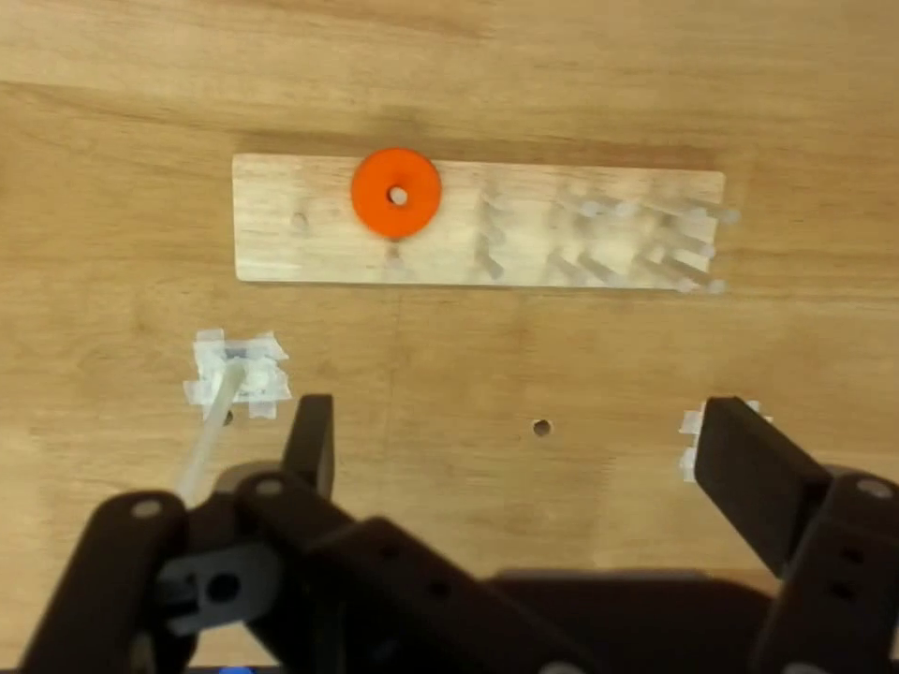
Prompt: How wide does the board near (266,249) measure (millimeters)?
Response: Around 54 millimeters across.

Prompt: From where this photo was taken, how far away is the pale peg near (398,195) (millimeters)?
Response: About 291 millimeters from the camera.

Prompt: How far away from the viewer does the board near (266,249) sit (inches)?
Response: 11.6 inches.

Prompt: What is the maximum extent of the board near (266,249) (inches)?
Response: I'd guess 8.9 inches.

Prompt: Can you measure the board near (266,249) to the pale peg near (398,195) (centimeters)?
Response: That's roughly 6.1 centimeters.

